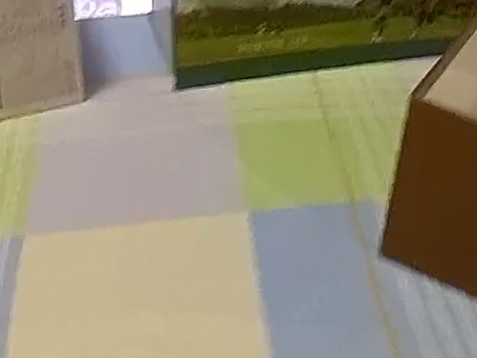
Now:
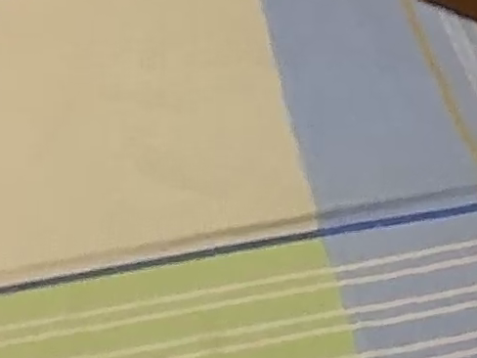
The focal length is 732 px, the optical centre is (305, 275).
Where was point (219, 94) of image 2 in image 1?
[219, 338]
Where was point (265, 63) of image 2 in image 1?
[255, 313]
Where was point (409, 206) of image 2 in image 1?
out of view
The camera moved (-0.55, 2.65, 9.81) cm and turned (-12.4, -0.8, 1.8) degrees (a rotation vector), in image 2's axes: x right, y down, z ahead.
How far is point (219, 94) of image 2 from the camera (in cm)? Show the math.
Same point in image 1: (219, 338)
Lens distortion: too large to triangulate
Estimated depth: about 30.4 cm
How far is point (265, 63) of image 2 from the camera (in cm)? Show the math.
Same point in image 1: (255, 313)
Lens distortion: too large to triangulate
Estimated depth: about 31.5 cm
